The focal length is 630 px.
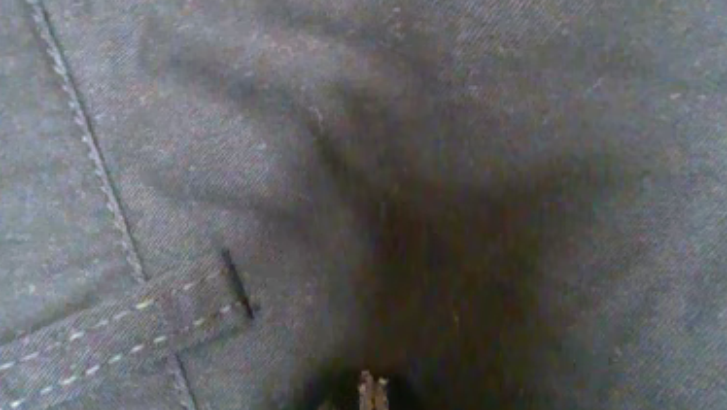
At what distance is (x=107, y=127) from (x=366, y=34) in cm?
5.3

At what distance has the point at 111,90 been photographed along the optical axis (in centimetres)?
12.3

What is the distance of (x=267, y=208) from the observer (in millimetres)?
115

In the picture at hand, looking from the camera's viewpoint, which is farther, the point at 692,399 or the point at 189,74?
the point at 189,74

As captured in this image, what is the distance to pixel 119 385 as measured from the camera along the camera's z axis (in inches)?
4.44

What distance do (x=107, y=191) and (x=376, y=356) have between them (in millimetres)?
59

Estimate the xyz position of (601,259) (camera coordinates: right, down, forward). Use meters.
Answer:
(0.039, 0.009, 0.103)

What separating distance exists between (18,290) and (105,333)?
0.064 feet

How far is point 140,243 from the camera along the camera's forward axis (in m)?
0.118

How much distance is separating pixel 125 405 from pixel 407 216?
0.194 feet

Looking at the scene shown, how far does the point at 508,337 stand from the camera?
0.105 m

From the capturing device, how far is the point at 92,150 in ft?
0.400

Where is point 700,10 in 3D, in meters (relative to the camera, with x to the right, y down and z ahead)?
(0.059, -0.034, 0.107)

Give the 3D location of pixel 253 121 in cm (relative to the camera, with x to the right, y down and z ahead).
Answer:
(-2.0, -1.6, 11.7)

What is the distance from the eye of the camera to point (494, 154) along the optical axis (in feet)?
0.359

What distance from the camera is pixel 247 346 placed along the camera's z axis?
11.1cm

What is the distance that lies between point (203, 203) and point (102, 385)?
3.6 centimetres

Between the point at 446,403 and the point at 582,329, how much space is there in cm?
2.5

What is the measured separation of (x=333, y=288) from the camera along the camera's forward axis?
0.111 metres
